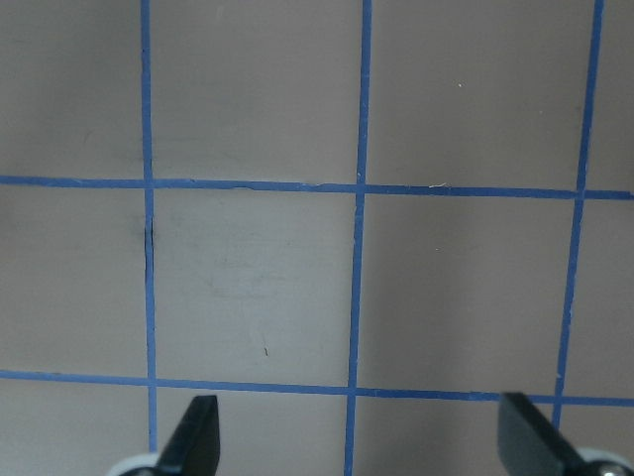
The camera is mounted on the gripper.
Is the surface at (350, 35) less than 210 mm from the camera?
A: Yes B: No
B
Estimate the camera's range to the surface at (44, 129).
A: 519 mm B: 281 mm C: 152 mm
A
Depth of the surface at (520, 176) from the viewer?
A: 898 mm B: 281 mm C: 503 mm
C
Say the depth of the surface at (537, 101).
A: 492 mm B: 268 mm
A
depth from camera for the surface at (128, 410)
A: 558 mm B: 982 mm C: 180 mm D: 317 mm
A
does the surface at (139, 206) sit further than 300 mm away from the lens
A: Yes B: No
A
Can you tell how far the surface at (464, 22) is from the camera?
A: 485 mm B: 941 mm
A
